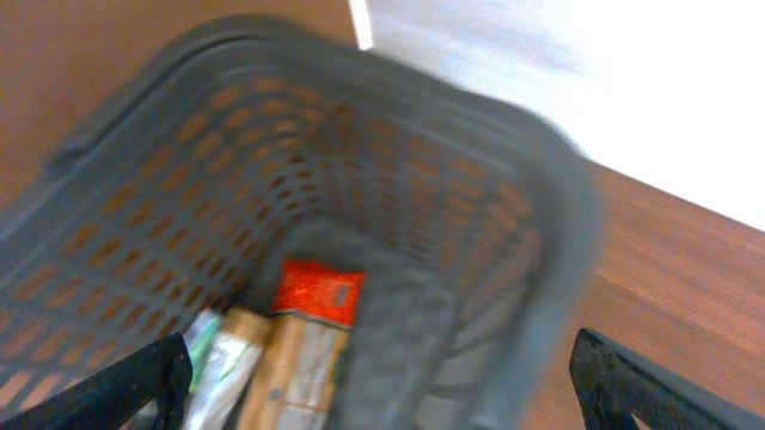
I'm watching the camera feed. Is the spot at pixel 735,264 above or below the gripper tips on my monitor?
above

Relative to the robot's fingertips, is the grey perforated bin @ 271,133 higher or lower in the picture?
higher

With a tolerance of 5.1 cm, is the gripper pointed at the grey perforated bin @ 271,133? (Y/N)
N

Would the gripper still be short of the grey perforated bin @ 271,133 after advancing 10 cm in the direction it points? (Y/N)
Y

